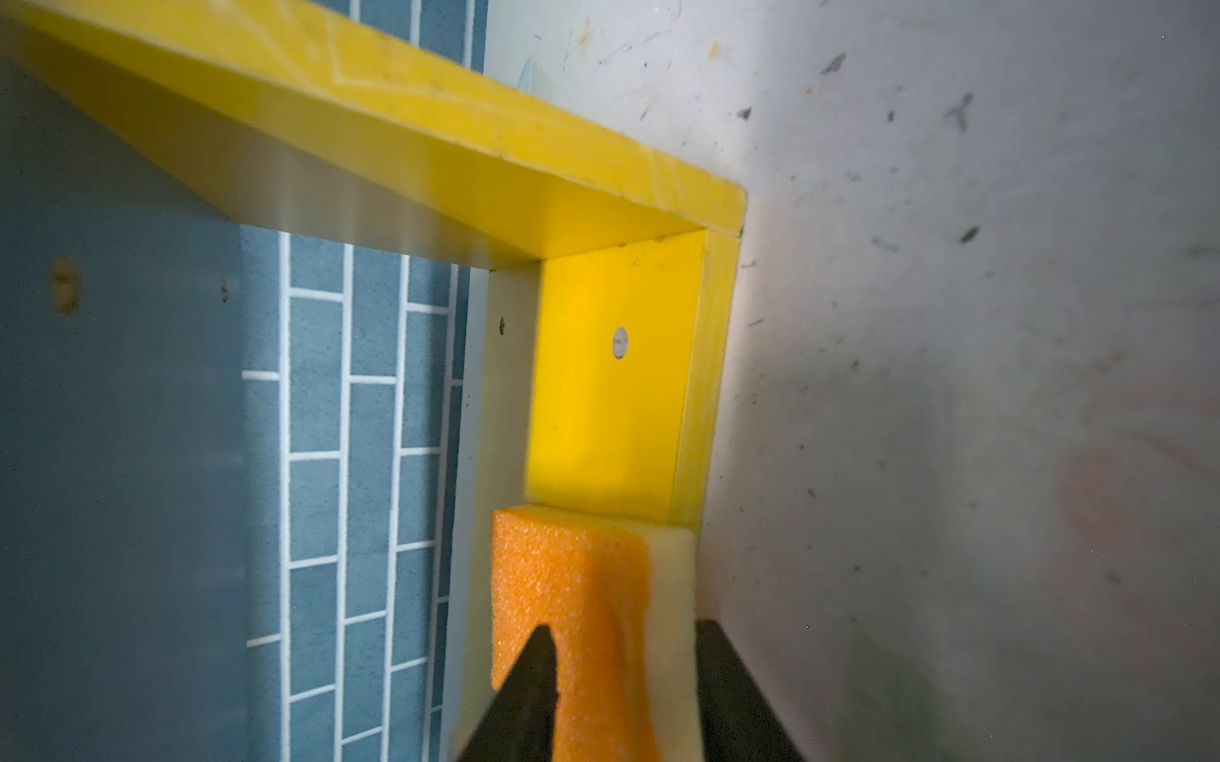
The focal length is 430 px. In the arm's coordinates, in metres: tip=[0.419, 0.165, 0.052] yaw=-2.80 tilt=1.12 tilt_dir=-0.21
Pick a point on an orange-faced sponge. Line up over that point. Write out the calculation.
Orange-faced sponge: pixel (591, 575)
Going straight down, the gripper lands at: (630, 639)
Offset right in the picture ≈ -0.012 m
Offset up in the picture ≈ 0.011 m
Picture right, in the arm's axes = (cos(yaw), sin(yaw)) = (cos(-2.80), sin(-2.80)) = (-0.942, -0.335)
Picture up, in the arm's axes = (-sin(yaw), cos(yaw)) = (0.335, -0.942)
Move = offset right × picture right + offset up × picture up = -0.012 × (-0.942, -0.335) + 0.011 × (0.335, -0.942) = (0.015, -0.006) m
New position = tip + move = (0.419, 0.165) + (0.015, -0.006) = (0.434, 0.159) m
Distance to move = √(0.015² + (-0.006)²) = 0.016 m
Lined up to begin with (within 0.02 m)? 0.016 < 0.02, so yes
